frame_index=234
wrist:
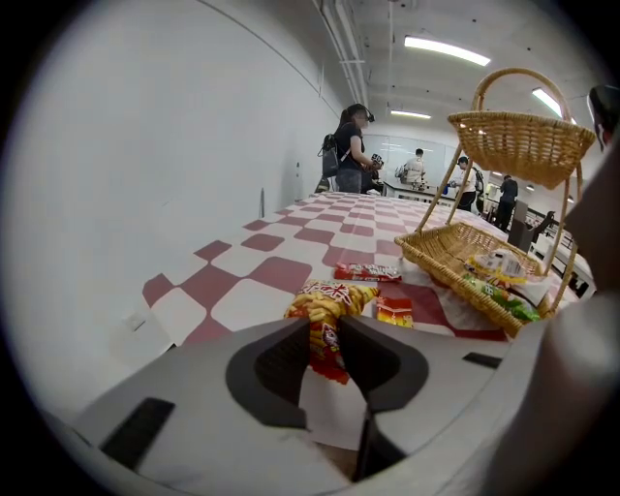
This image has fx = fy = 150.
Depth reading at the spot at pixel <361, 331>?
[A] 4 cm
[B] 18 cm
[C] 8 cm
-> [C]
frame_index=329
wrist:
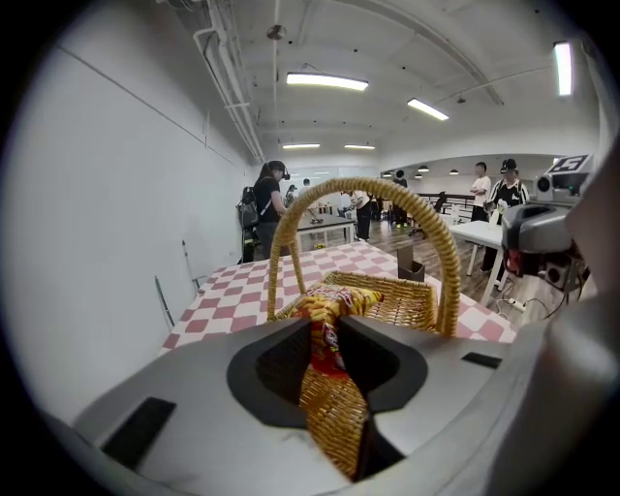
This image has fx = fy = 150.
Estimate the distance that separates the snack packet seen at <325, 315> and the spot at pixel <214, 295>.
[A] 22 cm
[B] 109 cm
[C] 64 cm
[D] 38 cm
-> [C]
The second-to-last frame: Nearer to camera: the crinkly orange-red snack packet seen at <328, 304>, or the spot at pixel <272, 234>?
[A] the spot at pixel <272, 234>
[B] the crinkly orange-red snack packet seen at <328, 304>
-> [B]
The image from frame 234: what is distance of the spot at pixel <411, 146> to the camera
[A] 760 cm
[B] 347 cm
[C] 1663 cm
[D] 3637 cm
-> [B]
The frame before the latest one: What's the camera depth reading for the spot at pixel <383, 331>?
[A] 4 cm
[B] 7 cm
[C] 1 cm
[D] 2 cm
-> [B]
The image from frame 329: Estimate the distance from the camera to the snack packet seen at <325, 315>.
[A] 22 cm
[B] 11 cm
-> [B]
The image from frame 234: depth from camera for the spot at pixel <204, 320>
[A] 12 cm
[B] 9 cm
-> [A]
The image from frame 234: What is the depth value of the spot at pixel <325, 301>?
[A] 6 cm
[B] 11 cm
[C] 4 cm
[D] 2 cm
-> [B]
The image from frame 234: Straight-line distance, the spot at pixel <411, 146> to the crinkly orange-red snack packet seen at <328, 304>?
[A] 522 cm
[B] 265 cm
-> [A]
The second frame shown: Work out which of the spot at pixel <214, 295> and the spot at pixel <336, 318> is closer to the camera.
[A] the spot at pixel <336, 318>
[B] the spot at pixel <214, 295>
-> [A]
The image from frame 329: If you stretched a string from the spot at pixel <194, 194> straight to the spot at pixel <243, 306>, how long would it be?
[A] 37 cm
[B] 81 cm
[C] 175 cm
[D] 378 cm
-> [C]
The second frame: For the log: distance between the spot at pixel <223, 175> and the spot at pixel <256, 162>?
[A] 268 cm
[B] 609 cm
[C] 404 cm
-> [A]
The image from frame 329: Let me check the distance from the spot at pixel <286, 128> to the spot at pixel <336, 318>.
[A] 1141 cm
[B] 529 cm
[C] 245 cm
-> [B]
